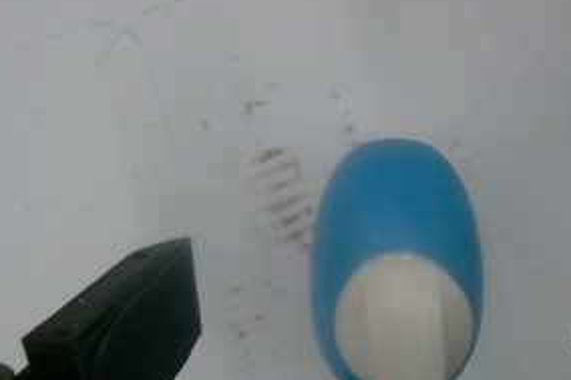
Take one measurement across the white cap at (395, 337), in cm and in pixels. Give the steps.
Real size ≈ 3.1 cm
Edge pixels: (359, 374), (453, 280)
Size in pixels = √((453 - 359)² + (374 - 280)²) = 133 px
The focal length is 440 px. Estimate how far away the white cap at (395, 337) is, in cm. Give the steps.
Depth = focal length · real size / size in pixels = 440 · 3.1 / 133 = 10.3 cm
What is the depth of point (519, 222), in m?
0.287
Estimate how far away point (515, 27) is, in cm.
27.5
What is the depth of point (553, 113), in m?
0.279
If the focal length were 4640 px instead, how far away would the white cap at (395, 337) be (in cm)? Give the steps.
Depth = focal length · real size / size in pixels = 4640 · 3.1 / 133 = 108.2 cm
